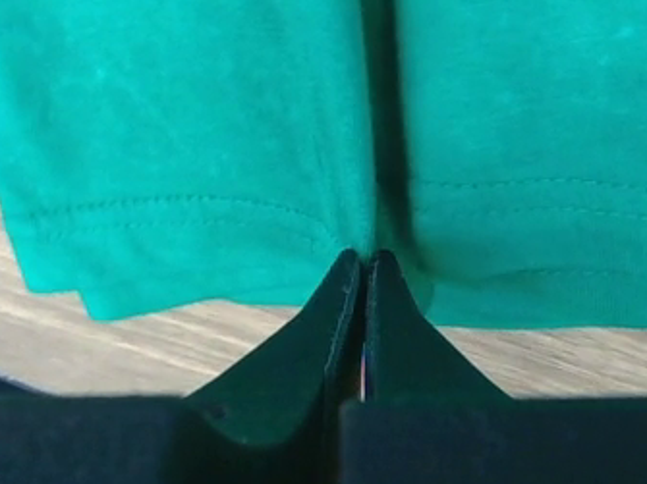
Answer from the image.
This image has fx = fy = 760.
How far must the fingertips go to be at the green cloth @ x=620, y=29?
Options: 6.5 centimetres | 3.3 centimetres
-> 6.5 centimetres
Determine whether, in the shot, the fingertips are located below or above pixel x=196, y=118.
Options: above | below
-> below
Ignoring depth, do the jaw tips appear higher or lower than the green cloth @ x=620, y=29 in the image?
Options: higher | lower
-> lower
